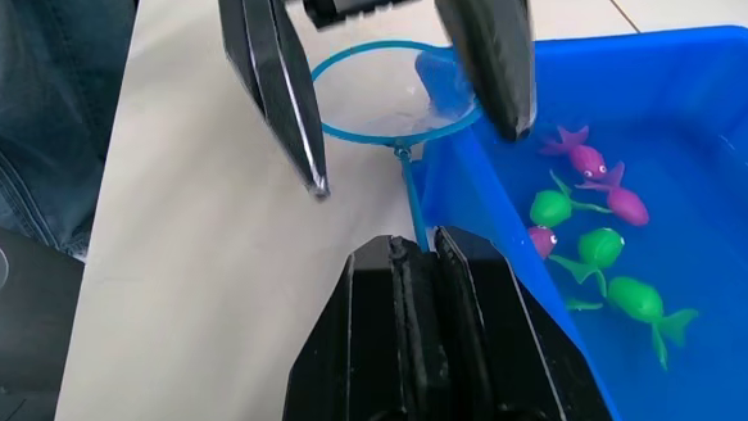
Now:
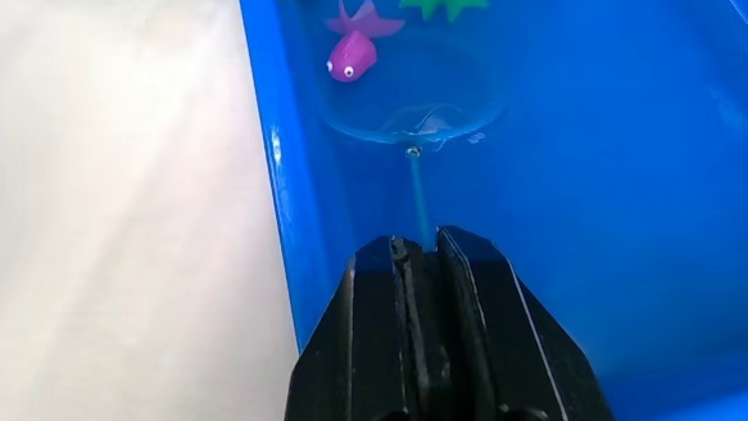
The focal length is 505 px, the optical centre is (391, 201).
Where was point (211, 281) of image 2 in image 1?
out of view
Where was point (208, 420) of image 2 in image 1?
out of view
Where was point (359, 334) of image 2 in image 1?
on the gripper
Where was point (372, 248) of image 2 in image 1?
on the gripper
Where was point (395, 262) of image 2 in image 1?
on the gripper
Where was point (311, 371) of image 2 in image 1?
on the gripper
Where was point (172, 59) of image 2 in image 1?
hidden
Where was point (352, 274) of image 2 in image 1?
on the gripper
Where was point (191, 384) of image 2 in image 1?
out of view
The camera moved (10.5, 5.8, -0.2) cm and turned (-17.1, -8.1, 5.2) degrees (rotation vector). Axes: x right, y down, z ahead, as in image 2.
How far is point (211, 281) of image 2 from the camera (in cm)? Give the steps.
Match in image 1: out of view, so can't triangulate
Depth ≈ 19.5 cm
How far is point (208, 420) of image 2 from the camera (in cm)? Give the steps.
Match in image 1: out of view, so can't triangulate
Depth ≈ 17.6 cm
